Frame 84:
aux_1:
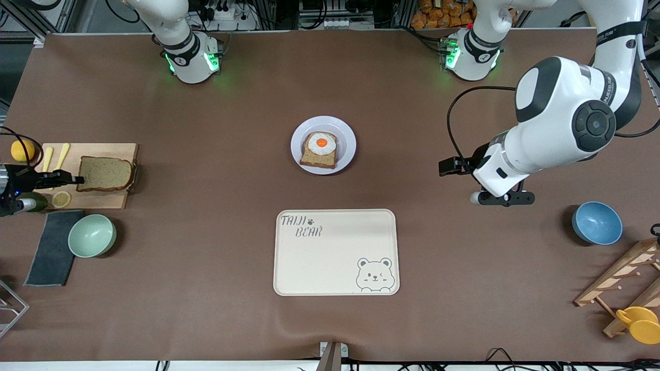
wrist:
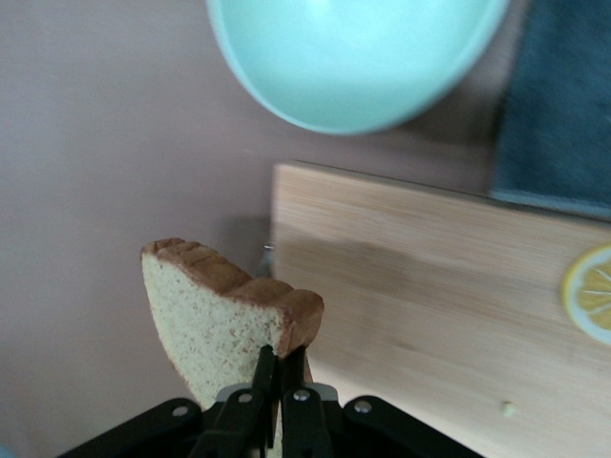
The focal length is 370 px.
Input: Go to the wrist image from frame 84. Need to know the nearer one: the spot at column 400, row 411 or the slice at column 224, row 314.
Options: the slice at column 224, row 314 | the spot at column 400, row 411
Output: the spot at column 400, row 411
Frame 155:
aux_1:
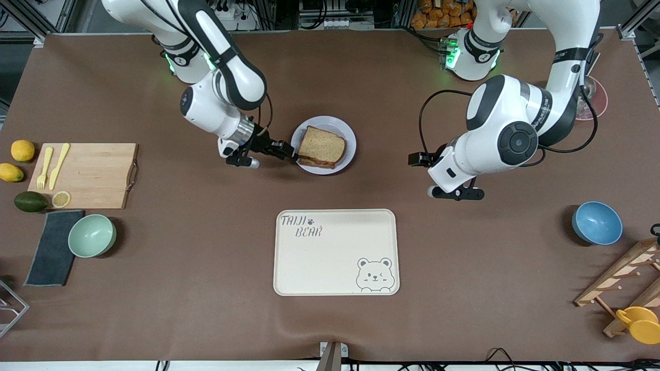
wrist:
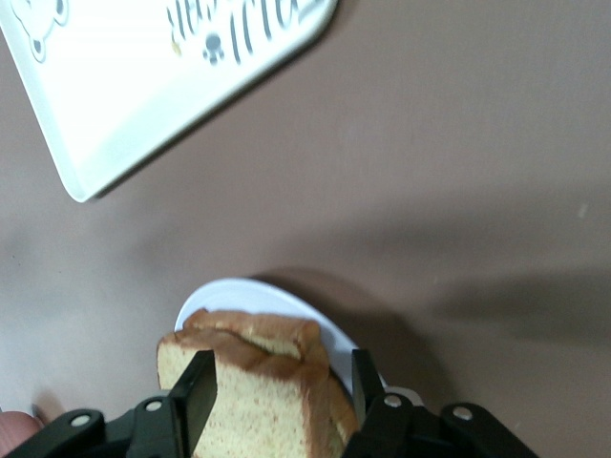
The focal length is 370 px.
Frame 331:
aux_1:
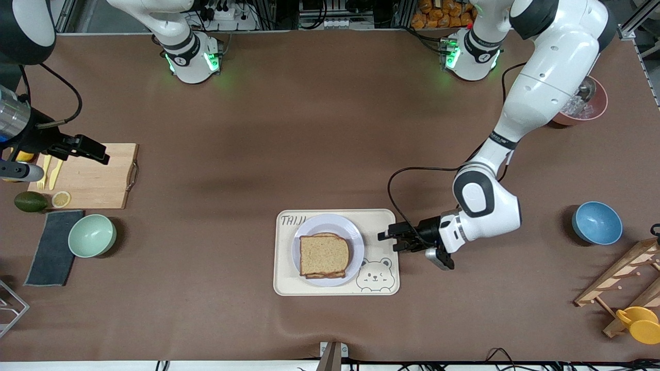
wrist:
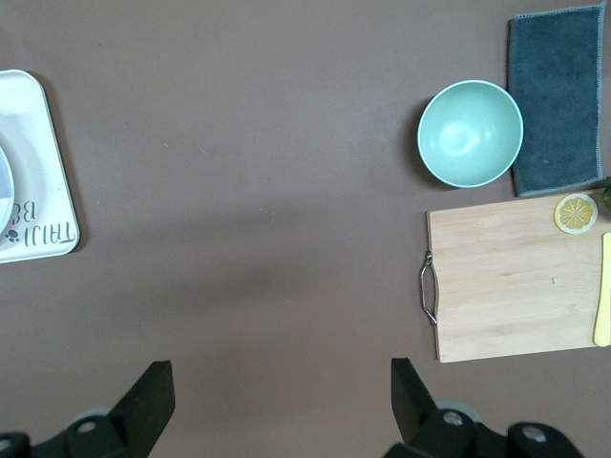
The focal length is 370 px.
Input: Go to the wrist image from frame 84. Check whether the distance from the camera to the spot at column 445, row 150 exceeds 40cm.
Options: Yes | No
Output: No
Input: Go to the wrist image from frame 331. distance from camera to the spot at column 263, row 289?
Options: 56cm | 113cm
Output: 56cm
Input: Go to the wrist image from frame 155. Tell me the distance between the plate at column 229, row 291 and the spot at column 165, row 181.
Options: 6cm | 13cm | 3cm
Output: 13cm
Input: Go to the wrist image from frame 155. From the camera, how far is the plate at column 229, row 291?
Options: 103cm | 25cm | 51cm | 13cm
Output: 25cm
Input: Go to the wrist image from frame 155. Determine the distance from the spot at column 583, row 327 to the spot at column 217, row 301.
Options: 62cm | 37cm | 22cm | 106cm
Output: 22cm
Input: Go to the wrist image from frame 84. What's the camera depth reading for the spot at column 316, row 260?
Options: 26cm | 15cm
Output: 26cm
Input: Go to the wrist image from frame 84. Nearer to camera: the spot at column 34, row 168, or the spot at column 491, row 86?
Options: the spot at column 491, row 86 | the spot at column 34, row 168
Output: the spot at column 491, row 86
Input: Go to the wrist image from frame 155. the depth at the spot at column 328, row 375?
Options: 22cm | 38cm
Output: 22cm
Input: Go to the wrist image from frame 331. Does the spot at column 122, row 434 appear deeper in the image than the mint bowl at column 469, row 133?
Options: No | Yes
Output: No
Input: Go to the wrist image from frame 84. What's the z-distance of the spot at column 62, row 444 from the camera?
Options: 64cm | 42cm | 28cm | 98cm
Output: 64cm
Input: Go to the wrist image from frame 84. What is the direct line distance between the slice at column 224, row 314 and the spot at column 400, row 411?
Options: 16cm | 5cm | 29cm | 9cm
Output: 9cm
